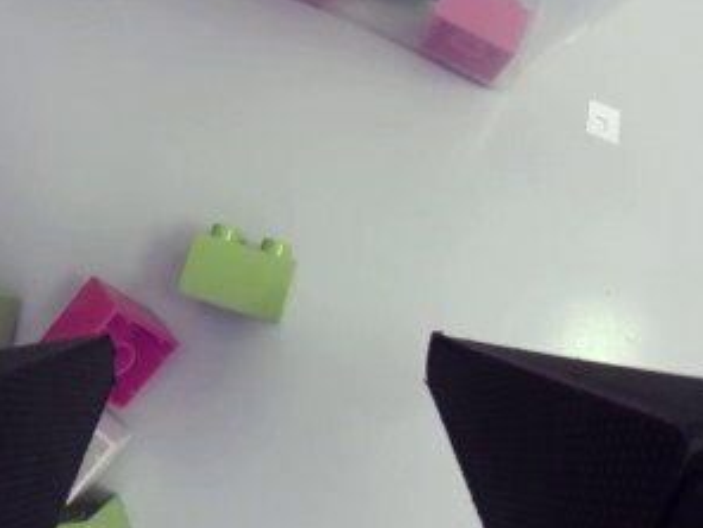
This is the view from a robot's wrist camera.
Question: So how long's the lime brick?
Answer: around 1.2 inches

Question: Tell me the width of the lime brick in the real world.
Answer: around 0.8 inches

